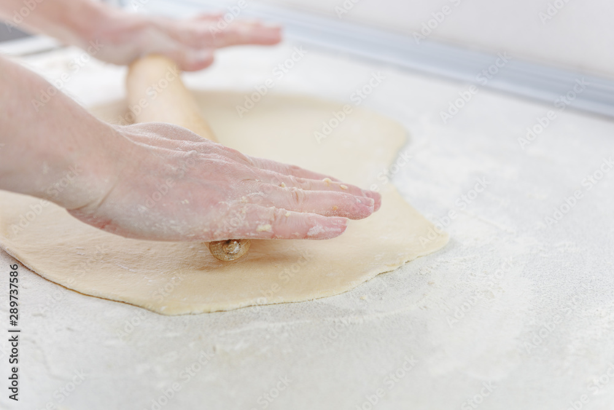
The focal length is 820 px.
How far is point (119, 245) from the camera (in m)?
0.528
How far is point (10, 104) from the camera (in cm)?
44.4
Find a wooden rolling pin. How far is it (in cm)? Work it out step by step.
Position in the image: (177, 110)
Opposite edges: (144, 57), (238, 258)
Span in pixels = √((238 - 144)² + (258 - 57)²) = 222 px
Real span ≈ 17.0 cm
Distance from the camera = focal length × real span / span in pixels = 820 × 17.0 / 222 = 62.8 cm
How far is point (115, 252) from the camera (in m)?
0.522
